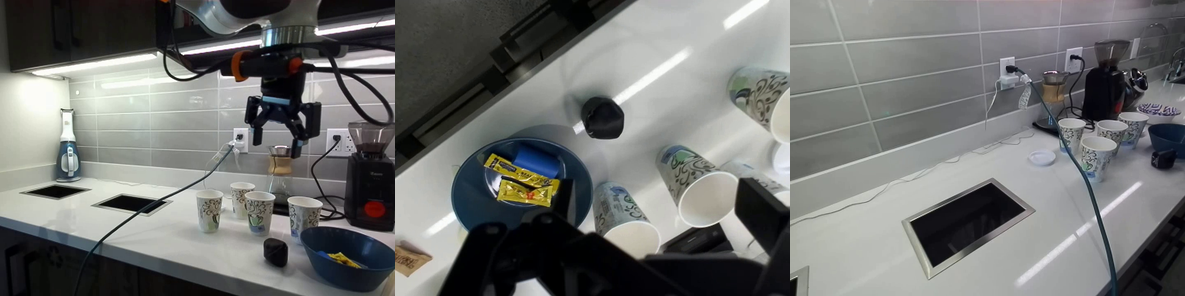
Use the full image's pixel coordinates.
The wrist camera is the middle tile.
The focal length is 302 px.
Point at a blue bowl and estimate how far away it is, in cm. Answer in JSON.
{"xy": [477, 209], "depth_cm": 41.3}
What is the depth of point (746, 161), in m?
0.52
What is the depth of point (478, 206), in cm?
41.8
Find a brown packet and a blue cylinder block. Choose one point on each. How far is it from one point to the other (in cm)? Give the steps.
Brown packet: pixel (403, 260), depth ≈ 46.1 cm
Blue cylinder block: pixel (536, 161), depth ≈ 40.6 cm
Difference across the image ≈ 26.4 cm
Depth difference = 46.1 − 40.6 = 5.5 cm
Distance = √(difference across the image² + depth difference²) = √(26.4² + 5.5²) = 27.0 cm
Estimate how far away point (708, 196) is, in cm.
41.3
